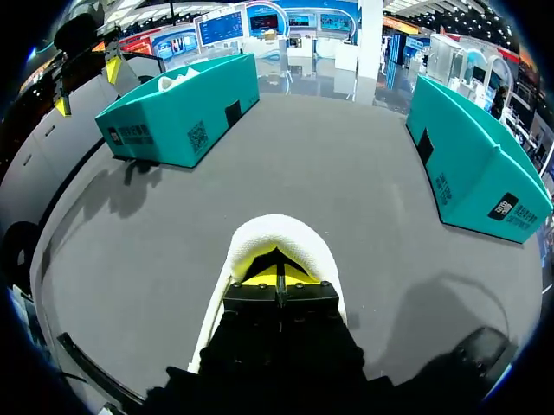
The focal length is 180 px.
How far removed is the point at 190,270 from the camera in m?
0.175

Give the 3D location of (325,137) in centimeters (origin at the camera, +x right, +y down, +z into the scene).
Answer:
(8.0, -11.2, 31.4)

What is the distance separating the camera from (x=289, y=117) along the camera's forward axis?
0.370m

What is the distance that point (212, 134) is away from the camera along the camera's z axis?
30.5cm

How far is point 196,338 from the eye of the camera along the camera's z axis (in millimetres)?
127

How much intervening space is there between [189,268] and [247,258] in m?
0.118

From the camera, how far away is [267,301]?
0.068 m

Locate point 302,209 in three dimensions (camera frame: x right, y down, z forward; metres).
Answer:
(0.026, 0.012, 0.219)

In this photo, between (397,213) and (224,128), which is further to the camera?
(224,128)

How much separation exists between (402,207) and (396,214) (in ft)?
0.065

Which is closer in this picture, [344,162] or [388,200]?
[388,200]

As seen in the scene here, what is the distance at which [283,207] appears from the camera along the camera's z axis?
224 millimetres

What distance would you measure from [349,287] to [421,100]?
0.380 meters

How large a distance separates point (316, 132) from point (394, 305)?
1.000 ft

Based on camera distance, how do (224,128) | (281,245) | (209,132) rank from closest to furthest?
(281,245) → (209,132) → (224,128)

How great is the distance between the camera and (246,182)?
0.830ft

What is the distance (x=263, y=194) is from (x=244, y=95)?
0.274 m

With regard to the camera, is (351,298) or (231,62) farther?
(231,62)

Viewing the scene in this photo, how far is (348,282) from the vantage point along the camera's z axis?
16.1 cm

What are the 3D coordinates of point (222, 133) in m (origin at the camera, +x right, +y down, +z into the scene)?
(-0.116, -0.130, 0.334)

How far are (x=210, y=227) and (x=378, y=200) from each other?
0.218 m

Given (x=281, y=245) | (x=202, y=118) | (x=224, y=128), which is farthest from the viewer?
(x=224, y=128)

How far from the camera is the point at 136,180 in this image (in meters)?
0.279
